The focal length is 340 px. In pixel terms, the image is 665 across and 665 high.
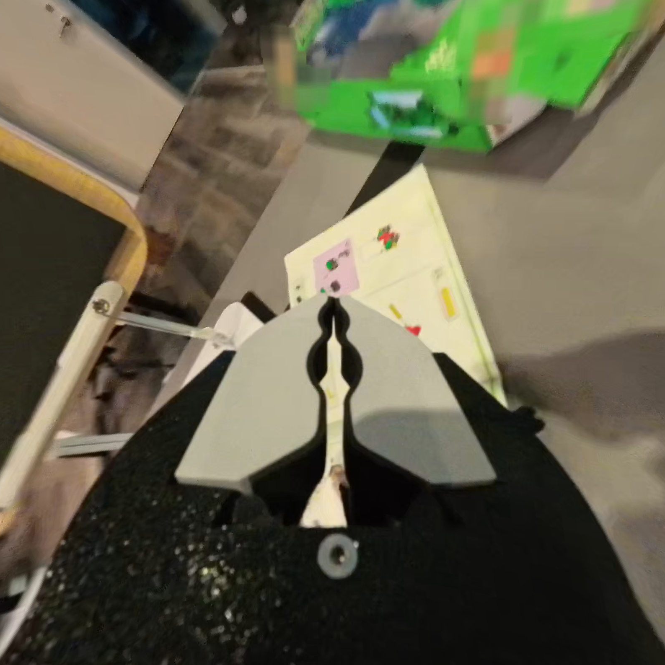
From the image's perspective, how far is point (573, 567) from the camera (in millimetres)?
53

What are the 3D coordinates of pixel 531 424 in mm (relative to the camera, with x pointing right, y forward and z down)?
(118, 201, 53)

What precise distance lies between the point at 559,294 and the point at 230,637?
0.239 m

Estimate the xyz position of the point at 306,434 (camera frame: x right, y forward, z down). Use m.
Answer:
(-0.006, 0.073, 0.022)

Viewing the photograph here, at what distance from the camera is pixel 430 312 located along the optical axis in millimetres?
262

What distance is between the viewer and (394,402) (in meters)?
0.081

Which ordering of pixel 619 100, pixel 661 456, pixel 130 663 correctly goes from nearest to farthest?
pixel 130 663, pixel 661 456, pixel 619 100

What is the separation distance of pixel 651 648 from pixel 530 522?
0.018 metres

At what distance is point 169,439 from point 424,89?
277 mm

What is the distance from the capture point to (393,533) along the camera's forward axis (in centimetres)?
5.4

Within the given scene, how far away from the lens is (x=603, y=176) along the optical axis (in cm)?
21.4

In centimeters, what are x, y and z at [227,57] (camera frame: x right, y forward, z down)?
(-86.5, 268.7, -226.4)

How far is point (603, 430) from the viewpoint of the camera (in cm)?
18.4

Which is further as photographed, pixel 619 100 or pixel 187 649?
pixel 619 100

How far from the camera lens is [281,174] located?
171.7 cm

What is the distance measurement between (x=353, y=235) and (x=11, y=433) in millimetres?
330

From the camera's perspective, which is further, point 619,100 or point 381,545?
point 619,100

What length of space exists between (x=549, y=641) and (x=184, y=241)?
2.488 metres

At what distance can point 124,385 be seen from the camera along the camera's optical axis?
2.222 meters

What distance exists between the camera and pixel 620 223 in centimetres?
20.2

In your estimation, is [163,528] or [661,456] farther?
[661,456]

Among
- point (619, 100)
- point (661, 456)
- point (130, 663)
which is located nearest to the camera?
point (130, 663)

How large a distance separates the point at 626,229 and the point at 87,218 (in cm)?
35.0
